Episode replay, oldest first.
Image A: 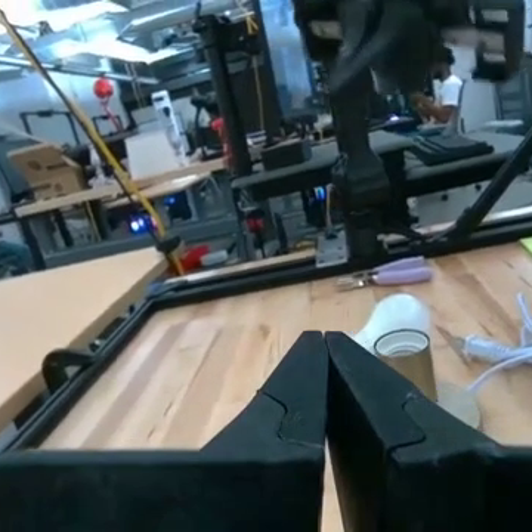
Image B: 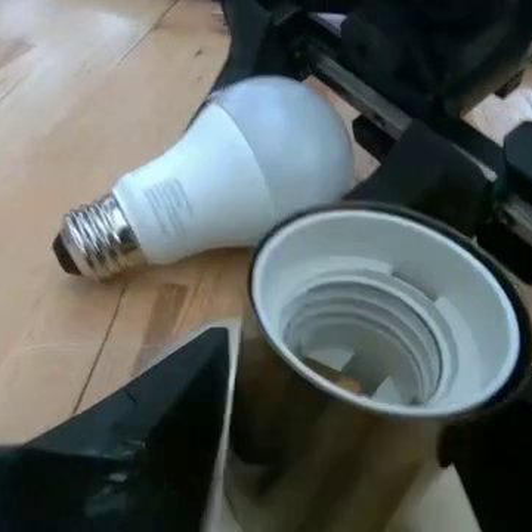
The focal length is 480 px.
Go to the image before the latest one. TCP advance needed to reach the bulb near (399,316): 0.296 meters
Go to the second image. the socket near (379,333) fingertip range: 0.019 meters
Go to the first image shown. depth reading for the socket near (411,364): 0.332 meters
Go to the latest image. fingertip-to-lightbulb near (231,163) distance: 0.076 meters
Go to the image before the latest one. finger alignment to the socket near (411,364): 0.076 meters to the right / 0.119 meters down
